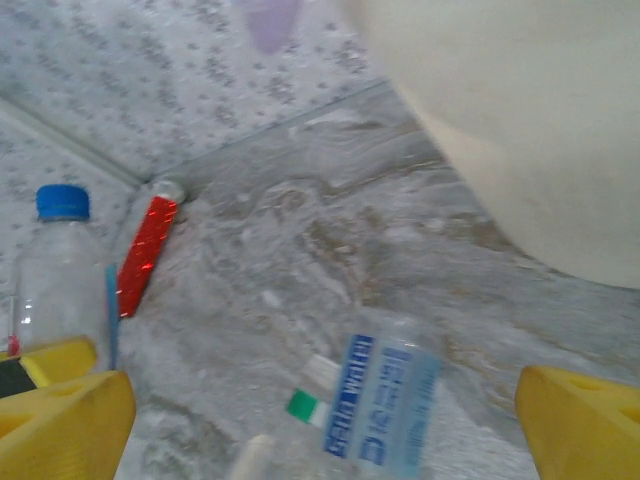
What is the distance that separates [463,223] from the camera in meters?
0.32

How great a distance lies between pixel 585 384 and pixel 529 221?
14.7 centimetres

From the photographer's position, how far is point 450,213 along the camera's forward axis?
33.3cm

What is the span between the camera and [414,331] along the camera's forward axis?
0.26m

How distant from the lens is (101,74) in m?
0.57

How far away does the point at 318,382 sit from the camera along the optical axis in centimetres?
28.7

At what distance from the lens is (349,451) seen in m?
0.23

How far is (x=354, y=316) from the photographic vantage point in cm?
34.3

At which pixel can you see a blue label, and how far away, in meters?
(385, 405), 0.233 meters

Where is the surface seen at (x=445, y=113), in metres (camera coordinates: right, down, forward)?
(0.049, -0.050, 0.154)

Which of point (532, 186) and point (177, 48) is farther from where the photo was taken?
point (177, 48)

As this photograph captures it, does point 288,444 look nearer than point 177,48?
Yes

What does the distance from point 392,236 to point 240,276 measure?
0.20m

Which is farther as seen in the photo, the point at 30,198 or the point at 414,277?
the point at 30,198

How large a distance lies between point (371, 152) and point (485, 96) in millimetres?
302

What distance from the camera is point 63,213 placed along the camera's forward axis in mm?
250

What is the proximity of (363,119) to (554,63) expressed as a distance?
1.225ft

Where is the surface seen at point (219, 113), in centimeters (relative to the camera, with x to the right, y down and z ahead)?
(-15.8, -19.7, 60.4)
